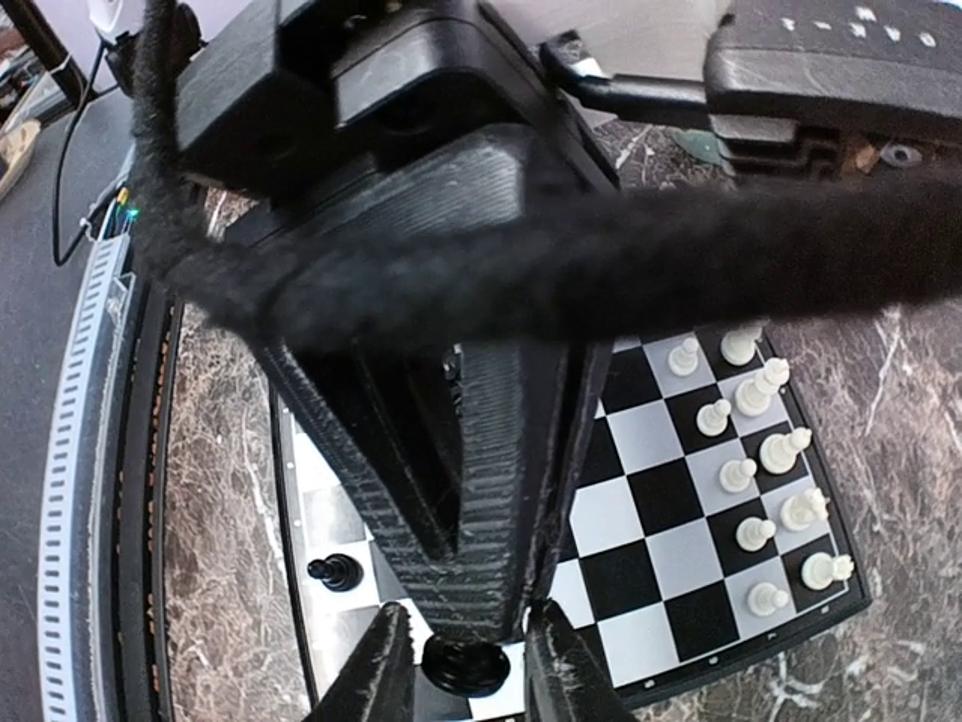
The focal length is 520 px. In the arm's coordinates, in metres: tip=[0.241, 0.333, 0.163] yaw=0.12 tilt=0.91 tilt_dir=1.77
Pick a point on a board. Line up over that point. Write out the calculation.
Board: at (662, 558)
Spot straight below the gripper: (469, 623)
Offset right in the picture ≈ 0.075 m
Offset up in the picture ≈ 0.018 m
Picture right, in the arm's axes = (cos(yaw), sin(yaw)) = (cos(0.12), sin(0.12)) = (0.993, 0.120)
Picture up, in the arm's axes = (-sin(yaw), cos(yaw)) = (-0.120, 0.993)
Move = offset right · picture right + offset up · picture up = 0.075 · (0.993, 0.120) + 0.018 · (-0.120, 0.993) = (0.072, 0.027) m
Target = tip + move = (0.241, 0.333) + (0.072, 0.027) = (0.313, 0.360) m
Length of the move = √(0.072² + 0.027²) = 0.077 m
Lined up before the move (within 0.02 m)? 0.077 ≥ 0.02, so no
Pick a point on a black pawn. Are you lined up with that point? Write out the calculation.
Black pawn: at (334, 572)
Spot straight below the gripper: (469, 623)
Offset right in the picture ≈ -0.076 m
Offset up in the picture ≈ 0.015 m
Picture right, in the arm's axes = (cos(yaw), sin(yaw)) = (cos(0.12), sin(0.12)) = (0.993, 0.120)
Picture up, in the arm's axes = (-sin(yaw), cos(yaw)) = (-0.120, 0.993)
Move = offset right · picture right + offset up · picture up = -0.076 · (0.993, 0.120) + 0.015 · (-0.120, 0.993) = (-0.077, 0.006) m
Target = tip + move = (0.241, 0.333) + (-0.077, 0.006) = (0.164, 0.339) m
Length of the move = √((-0.077)² + 0.006²) = 0.077 m
Lined up (within 0.02 m)? 0.077 ≥ 0.02, so no
